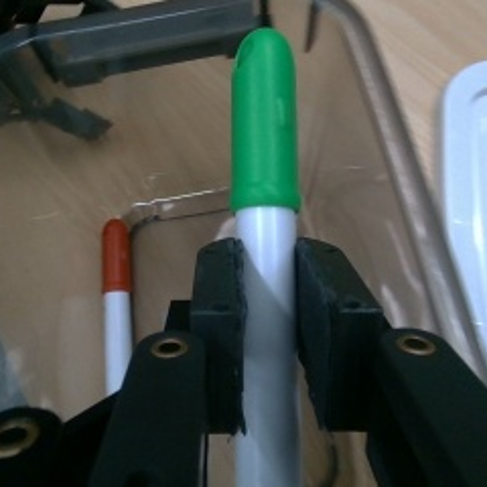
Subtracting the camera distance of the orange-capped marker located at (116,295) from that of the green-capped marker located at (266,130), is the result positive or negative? negative
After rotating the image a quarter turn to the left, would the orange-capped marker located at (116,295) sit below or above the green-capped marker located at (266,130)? below
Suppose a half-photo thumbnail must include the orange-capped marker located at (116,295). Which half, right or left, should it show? left
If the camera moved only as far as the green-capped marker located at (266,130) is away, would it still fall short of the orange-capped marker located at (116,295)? yes
